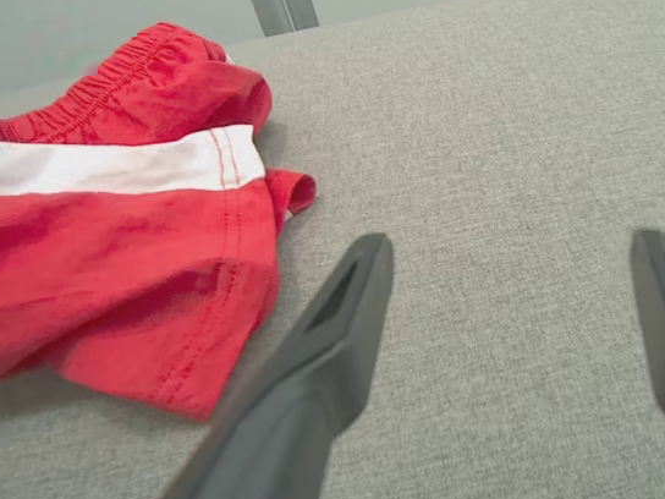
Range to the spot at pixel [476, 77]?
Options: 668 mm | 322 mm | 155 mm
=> 322 mm
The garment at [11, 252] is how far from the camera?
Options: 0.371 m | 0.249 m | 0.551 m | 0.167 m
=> 0.249 m
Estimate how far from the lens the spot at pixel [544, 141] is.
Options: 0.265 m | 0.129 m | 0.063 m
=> 0.265 m
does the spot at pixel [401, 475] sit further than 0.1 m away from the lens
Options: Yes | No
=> Yes
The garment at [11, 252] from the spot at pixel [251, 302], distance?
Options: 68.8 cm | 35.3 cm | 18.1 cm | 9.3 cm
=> 9.3 cm
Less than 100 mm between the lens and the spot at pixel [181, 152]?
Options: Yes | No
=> No
